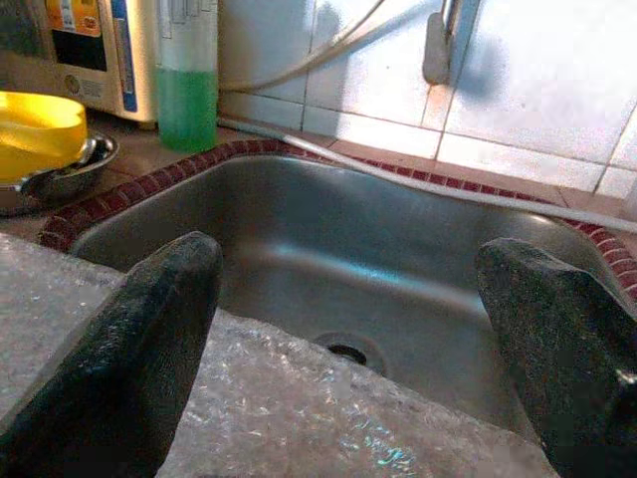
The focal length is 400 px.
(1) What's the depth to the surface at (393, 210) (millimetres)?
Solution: 471 millimetres
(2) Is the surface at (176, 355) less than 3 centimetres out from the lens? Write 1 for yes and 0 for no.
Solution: 0
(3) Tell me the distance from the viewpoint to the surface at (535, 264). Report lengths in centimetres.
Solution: 8.1 centimetres
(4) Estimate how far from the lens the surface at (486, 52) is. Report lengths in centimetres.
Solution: 45.6 centimetres
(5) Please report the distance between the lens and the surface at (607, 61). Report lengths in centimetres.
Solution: 42.5 centimetres
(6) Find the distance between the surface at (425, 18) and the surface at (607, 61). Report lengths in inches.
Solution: 7.9 inches
